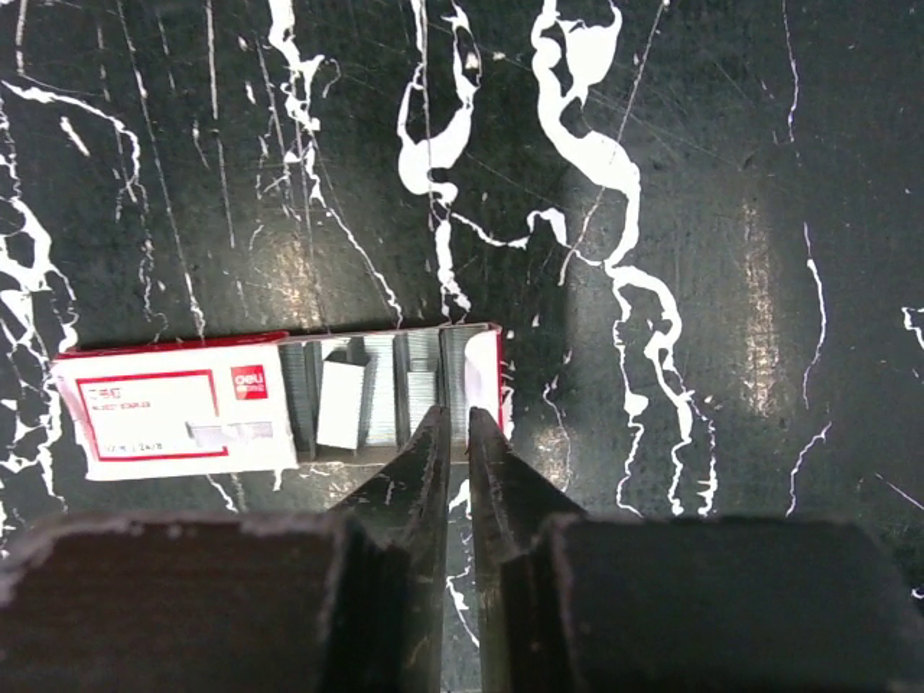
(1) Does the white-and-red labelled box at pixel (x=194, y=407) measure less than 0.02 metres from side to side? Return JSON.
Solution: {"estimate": false}
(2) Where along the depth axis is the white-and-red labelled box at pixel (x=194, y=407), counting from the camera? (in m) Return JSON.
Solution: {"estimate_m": 0.163}
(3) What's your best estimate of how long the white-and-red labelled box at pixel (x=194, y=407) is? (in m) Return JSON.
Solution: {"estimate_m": 0.065}
